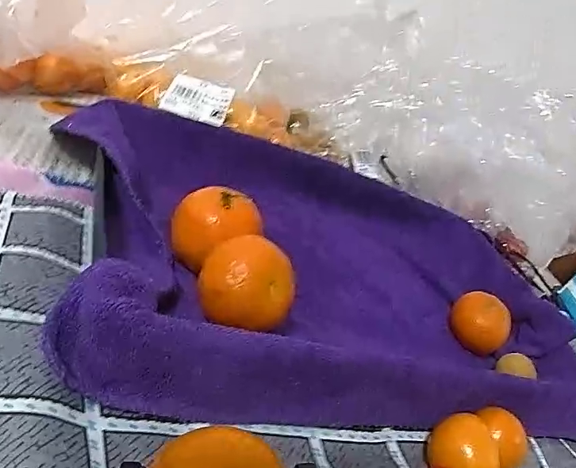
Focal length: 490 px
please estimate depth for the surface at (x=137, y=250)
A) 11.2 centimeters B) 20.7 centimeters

B)

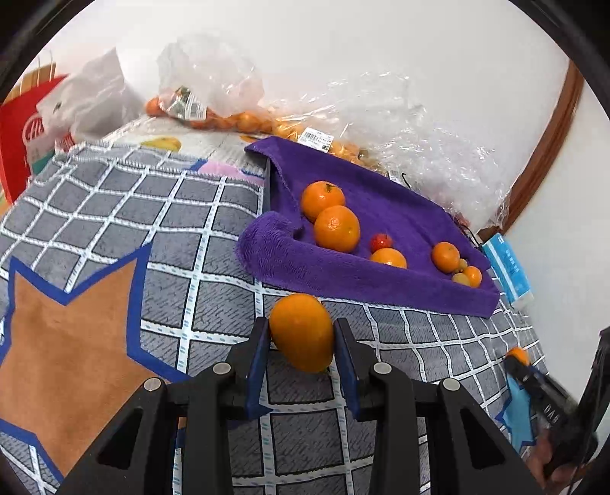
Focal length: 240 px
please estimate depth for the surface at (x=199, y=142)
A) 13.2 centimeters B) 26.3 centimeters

B)

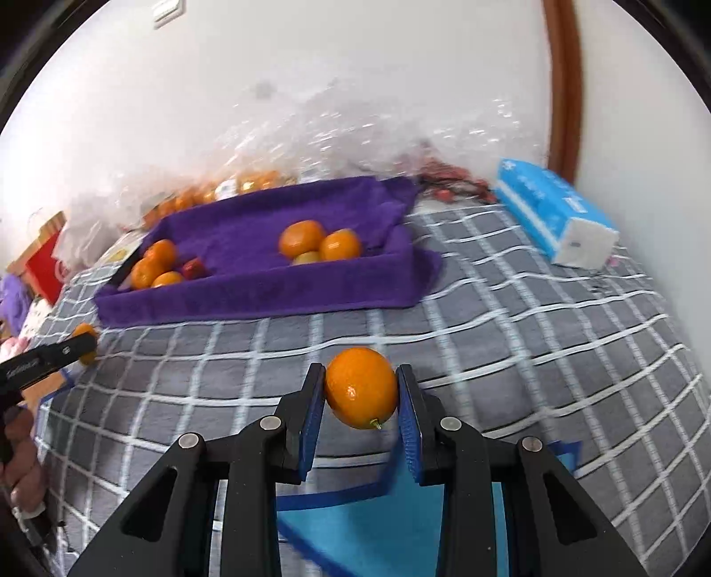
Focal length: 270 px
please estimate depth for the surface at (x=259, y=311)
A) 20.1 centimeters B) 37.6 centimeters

A)

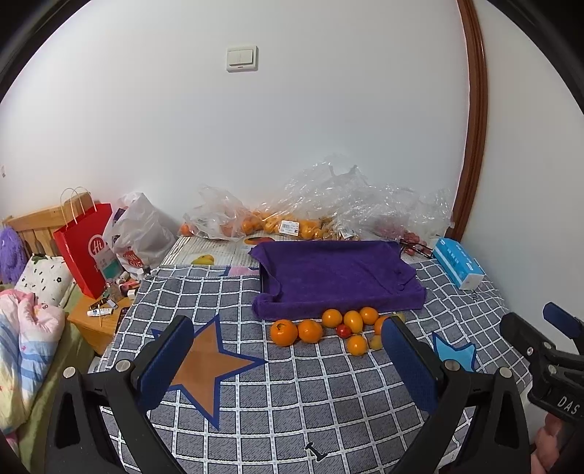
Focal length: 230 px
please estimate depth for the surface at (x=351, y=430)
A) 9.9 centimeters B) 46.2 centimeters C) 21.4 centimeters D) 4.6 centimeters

C)

